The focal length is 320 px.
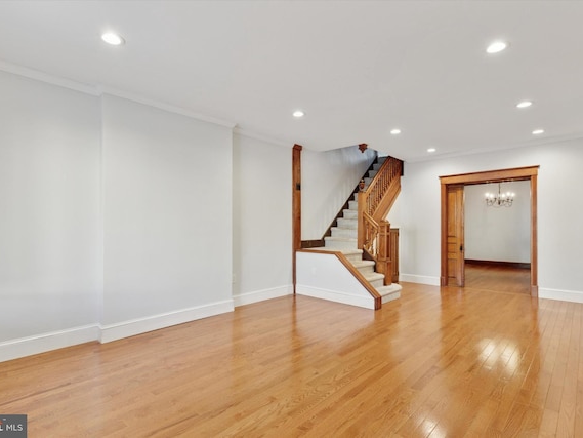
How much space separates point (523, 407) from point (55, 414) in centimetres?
316

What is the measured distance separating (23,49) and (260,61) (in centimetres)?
204

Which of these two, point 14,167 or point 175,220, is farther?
point 175,220

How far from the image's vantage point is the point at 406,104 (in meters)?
3.85

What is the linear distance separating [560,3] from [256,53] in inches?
84.2

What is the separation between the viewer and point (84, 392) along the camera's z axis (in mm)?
2357

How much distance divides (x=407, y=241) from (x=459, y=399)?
16.9ft

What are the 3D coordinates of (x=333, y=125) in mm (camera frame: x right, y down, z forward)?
(613, -1372, 4677)

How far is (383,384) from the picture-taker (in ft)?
8.29

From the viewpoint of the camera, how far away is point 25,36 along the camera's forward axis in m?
2.47

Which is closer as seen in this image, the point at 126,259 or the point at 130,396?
the point at 130,396

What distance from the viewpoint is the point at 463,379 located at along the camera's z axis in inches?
103

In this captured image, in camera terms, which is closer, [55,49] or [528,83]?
[55,49]

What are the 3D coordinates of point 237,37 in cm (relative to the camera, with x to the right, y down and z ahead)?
(-43, -142, 246)

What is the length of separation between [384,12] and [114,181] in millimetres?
3052

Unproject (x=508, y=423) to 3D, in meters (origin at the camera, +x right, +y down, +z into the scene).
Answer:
(1.37, 1.29, 2.04)

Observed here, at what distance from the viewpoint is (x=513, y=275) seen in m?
8.05

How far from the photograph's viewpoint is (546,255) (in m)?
5.58

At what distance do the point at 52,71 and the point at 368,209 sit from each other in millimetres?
5345

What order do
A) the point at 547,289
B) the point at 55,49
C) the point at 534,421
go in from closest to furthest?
the point at 534,421 → the point at 55,49 → the point at 547,289

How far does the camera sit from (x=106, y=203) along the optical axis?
339 cm

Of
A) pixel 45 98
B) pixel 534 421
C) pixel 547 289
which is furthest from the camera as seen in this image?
pixel 547 289

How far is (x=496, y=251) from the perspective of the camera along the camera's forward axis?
9889mm
